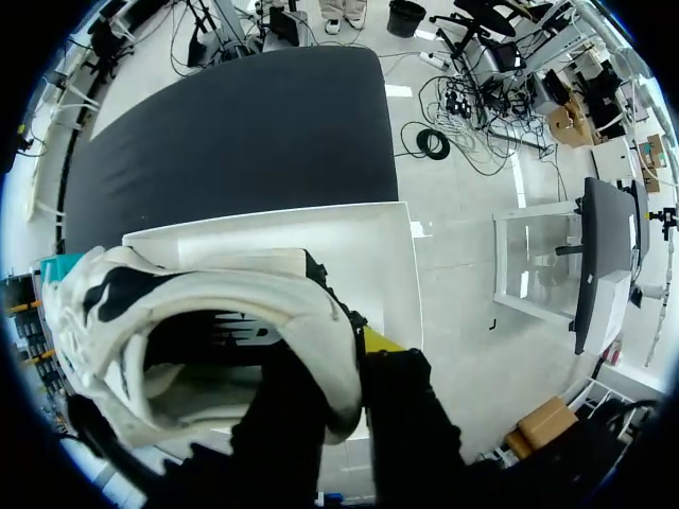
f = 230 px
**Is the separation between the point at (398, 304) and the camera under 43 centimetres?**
Yes.

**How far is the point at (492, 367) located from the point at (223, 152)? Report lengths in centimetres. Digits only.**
189.2

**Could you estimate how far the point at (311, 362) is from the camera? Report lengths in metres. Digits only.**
0.076

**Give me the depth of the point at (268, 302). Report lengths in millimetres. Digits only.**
82

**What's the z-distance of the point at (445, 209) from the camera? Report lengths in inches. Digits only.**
45.2

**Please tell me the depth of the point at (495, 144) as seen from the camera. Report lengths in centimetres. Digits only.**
112.6

